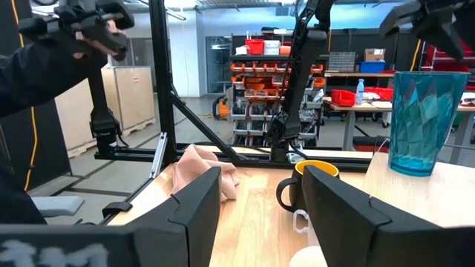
Query: An instruction says 'move ___ from the black mug to reach the teal tumbler' in the camera's view. Which word would make it wrong, left or right?
Result: left
Query: If the black mug and the teal tumbler traded places in a tray, with the teal tumbler moving to where the black mug is, which way in the image would the teal tumbler move, right or left?
Result: left
Query: Which is safer from a crop that removes the bottom part of the photo, the black mug or the teal tumbler?
Result: the teal tumbler
